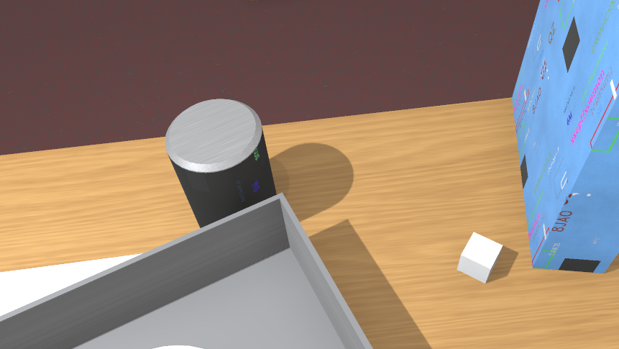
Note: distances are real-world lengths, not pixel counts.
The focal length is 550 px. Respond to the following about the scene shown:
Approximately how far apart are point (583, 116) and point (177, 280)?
1.023 ft

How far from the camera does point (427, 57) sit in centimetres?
195.2

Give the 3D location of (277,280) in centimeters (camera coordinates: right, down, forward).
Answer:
(-2.7, 8.7, 45.3)

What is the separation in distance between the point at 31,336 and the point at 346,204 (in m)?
0.270

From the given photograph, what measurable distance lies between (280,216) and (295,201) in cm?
7.4

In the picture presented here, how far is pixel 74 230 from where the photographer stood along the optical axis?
50.5 cm

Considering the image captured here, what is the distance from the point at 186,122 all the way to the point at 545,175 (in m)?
0.278

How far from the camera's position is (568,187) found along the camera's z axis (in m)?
0.368

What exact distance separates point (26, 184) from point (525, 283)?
1.536ft

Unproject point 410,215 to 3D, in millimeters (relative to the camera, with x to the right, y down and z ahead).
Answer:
(89, 36, 486)

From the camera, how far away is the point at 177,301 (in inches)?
17.65

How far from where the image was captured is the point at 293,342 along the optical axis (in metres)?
0.420

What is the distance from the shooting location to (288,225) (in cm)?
42.8

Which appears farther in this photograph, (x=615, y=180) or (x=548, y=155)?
(x=548, y=155)

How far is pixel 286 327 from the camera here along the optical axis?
42.7 cm

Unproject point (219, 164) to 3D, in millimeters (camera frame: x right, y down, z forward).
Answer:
(-64, -7, 396)

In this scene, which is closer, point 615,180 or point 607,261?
point 615,180

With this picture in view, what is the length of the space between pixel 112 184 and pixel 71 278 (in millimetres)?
101

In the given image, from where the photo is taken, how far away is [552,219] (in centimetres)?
39.9

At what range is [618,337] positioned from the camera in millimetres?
407
